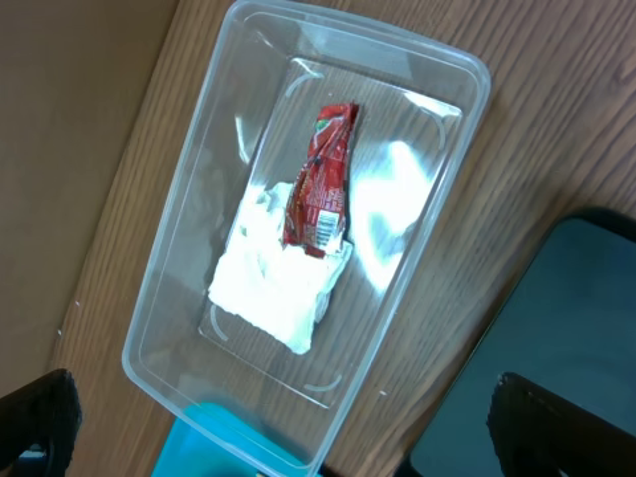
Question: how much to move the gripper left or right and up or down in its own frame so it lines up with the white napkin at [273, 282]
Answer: Left by 0.4 inches, down by 5.3 inches

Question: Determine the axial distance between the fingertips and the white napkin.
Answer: ~10.9 inches

